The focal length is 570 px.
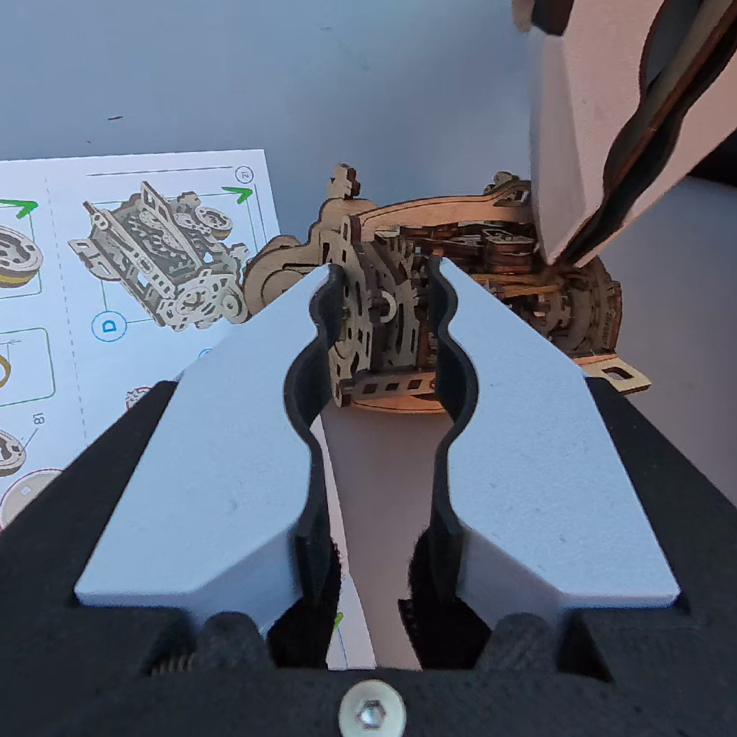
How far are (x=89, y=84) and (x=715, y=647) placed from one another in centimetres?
22.1

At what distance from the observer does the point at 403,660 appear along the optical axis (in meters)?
0.20

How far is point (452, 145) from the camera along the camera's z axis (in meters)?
0.23

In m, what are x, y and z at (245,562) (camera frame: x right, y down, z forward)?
(-0.014, 0.022, 0.070)

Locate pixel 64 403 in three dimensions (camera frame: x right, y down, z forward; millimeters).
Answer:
(-90, 9, 177)

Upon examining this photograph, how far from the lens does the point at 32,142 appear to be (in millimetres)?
182

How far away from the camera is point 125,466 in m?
0.08

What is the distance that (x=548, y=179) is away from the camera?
139 millimetres

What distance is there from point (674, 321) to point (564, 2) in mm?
195

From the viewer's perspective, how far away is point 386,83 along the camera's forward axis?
8.88 inches

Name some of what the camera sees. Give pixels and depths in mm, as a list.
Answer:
- open-framed plywood gear model (407, 317): 153 mm

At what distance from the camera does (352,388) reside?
15.4 centimetres

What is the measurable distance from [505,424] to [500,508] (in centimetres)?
1.5

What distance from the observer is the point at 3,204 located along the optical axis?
17.8 cm
